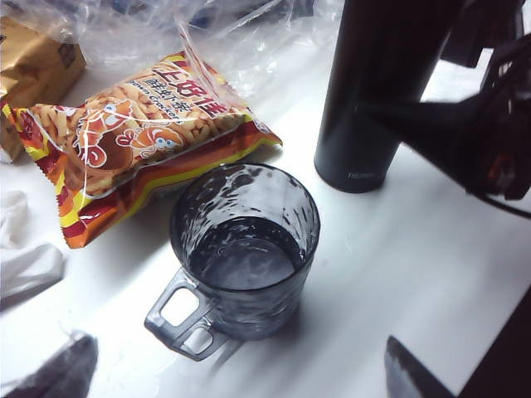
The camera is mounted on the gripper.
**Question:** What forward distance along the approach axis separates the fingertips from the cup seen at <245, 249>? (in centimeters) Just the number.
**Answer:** 15.6

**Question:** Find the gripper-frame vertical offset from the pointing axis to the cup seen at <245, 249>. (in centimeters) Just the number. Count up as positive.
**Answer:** -8.4

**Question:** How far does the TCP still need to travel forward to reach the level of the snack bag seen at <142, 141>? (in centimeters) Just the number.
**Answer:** 18.1

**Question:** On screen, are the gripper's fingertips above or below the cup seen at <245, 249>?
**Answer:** below

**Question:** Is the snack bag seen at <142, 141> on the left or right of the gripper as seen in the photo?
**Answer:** left

